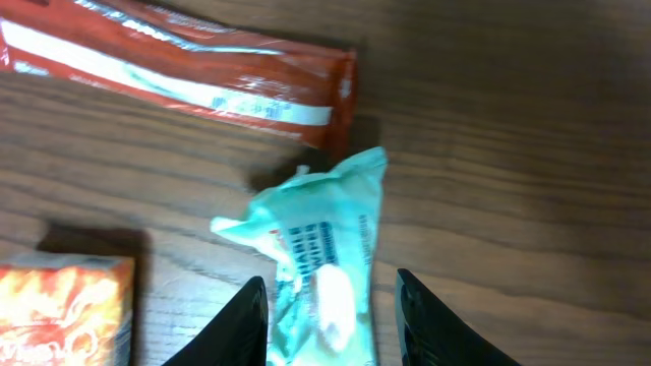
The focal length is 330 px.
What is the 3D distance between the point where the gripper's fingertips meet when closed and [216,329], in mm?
36

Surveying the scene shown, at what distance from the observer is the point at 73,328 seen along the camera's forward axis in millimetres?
136

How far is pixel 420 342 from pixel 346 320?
0.204 ft

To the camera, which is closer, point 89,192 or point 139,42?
point 139,42

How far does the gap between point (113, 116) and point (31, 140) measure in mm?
41

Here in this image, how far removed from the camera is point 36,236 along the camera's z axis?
0.529 feet

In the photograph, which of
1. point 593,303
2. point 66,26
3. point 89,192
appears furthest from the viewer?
point 593,303

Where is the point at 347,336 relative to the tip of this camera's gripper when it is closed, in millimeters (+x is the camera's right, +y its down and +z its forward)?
(10, 27, 36)

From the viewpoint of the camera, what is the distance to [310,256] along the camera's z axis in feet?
0.427

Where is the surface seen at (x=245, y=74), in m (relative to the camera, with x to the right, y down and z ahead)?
(-0.033, -0.046, 0.141)

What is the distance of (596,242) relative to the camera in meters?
0.180

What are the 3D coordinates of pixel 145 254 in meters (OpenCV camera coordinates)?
(-0.089, 0.037, 0.166)

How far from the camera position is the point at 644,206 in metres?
0.181

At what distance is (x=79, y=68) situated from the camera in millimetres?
140

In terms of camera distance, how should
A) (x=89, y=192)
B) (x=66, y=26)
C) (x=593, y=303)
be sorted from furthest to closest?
1. (x=593, y=303)
2. (x=89, y=192)
3. (x=66, y=26)

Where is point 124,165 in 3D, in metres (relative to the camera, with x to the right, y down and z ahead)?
(-0.098, -0.008, 0.162)

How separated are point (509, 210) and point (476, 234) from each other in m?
0.022

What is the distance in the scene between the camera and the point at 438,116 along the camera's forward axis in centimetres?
17.1

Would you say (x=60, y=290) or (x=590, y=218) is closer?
(x=60, y=290)

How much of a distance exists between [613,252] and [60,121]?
0.297 meters

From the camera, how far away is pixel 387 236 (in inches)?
6.80

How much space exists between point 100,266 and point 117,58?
0.091m

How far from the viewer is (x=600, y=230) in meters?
0.180

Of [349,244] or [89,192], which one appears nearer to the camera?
[349,244]

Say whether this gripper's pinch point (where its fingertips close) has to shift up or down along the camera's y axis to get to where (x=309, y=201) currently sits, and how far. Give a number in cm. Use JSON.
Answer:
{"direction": "up", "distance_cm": 2.7}

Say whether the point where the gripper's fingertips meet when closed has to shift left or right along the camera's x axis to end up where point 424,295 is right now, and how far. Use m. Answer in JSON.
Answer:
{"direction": "right", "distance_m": 0.024}

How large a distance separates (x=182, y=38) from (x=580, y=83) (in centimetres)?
20.2
